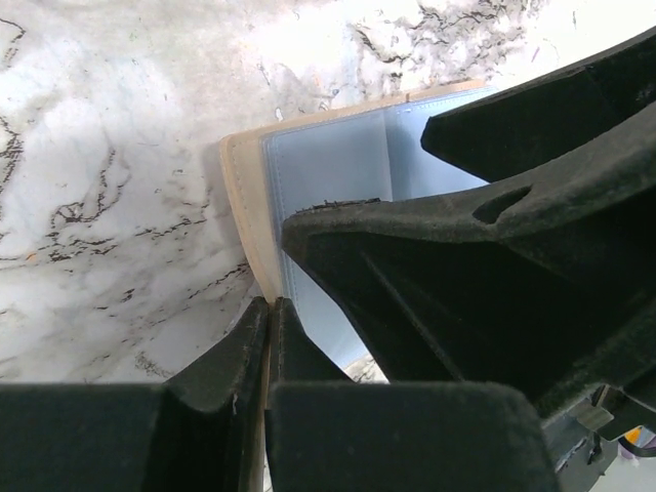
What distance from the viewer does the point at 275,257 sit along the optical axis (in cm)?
15.6

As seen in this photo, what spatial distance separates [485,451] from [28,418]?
0.108 feet

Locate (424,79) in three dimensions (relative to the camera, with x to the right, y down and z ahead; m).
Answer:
(0.043, -0.075, 0.204)

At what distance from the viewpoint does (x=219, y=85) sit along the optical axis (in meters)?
0.142

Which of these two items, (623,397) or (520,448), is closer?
(520,448)

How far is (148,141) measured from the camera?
0.424 ft

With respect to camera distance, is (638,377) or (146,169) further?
(146,169)

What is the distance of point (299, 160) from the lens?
0.160m

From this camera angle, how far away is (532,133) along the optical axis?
153 mm

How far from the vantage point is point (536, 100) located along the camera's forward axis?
147 millimetres

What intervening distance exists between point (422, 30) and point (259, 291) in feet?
0.444

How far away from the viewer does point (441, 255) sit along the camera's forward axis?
0.092m

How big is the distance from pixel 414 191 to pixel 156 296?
4.82 inches

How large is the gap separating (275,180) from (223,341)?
0.070 m

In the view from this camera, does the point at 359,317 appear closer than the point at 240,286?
Yes

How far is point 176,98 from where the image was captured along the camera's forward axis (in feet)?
0.437

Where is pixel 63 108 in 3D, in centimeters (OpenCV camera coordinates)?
(-7.1, -3.7, 11.4)
